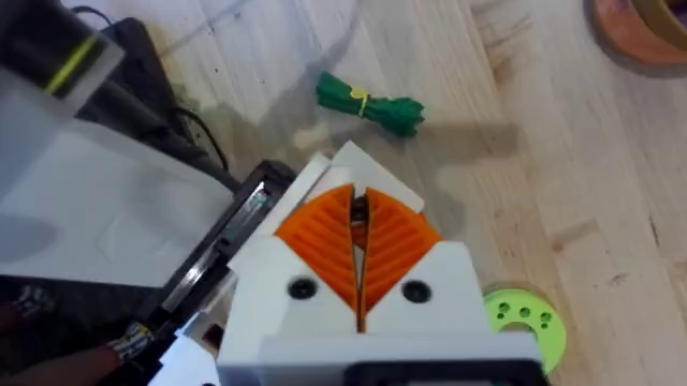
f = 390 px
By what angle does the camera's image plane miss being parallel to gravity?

about 79 deg

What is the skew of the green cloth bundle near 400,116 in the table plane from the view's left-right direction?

about 21 deg

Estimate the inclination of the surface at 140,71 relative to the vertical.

about 82 deg

